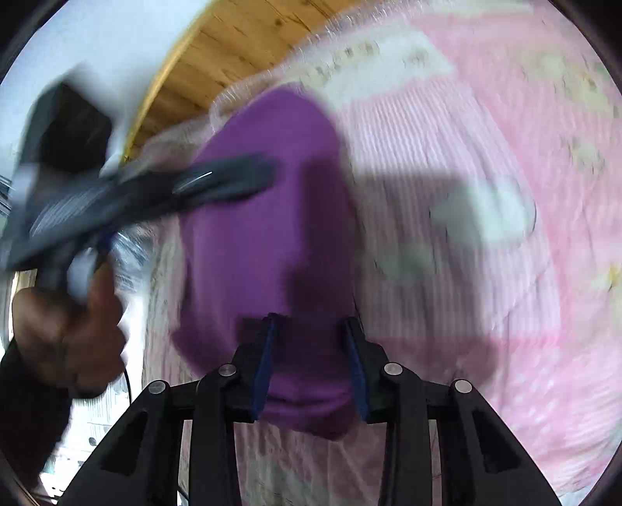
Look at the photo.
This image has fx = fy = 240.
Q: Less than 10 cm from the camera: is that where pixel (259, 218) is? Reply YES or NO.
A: NO.
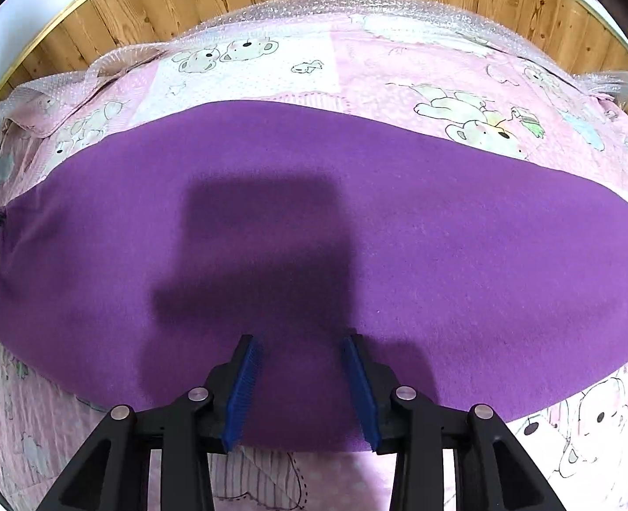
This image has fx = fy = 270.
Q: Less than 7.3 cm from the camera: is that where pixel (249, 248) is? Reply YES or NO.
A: NO.
